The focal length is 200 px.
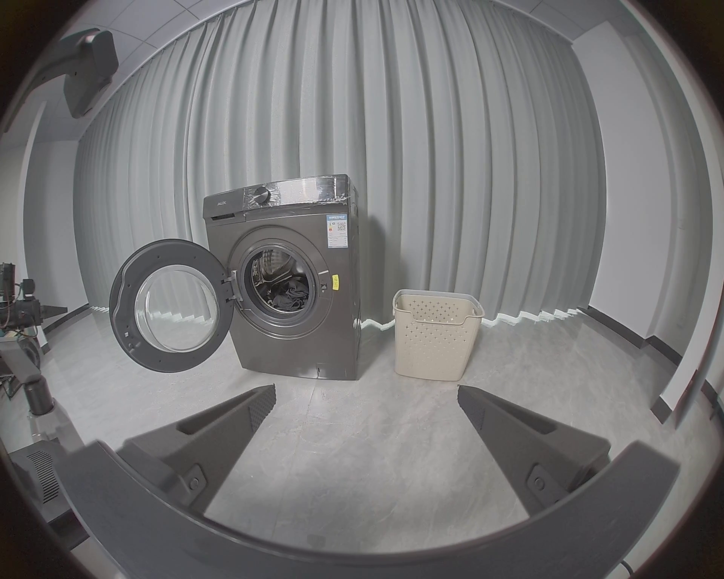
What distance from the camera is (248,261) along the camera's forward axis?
68.1cm

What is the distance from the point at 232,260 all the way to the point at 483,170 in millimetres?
1440

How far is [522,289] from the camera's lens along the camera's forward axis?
1.216 m

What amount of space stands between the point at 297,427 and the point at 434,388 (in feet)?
1.951

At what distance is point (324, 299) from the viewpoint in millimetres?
712

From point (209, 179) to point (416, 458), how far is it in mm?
1843

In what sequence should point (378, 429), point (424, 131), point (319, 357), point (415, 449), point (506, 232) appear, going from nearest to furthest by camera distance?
point (415, 449)
point (378, 429)
point (319, 357)
point (424, 131)
point (506, 232)

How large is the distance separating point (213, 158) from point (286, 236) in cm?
107.7

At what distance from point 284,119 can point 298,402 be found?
150.5 centimetres

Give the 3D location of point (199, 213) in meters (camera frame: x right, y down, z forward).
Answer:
(-1.165, -0.539, 1.098)

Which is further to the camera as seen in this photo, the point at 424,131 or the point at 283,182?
the point at 424,131

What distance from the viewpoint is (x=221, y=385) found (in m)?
0.767

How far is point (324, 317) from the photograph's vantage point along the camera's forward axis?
73.5 centimetres

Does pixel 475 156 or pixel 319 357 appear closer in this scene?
pixel 319 357

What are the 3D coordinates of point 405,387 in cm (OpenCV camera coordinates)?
(19.1, 43.8, 80.3)

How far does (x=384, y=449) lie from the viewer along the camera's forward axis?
1.769 feet

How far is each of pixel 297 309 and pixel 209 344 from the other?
0.402m

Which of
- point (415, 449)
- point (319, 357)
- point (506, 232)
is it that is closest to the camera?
point (415, 449)

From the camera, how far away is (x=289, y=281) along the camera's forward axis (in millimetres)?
885

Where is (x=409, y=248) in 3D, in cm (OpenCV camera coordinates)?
(29.4, -25.2, 118.8)

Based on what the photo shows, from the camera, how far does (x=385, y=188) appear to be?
1047mm

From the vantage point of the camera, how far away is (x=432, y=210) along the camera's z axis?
3.597ft

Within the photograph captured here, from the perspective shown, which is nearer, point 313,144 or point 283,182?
point 283,182
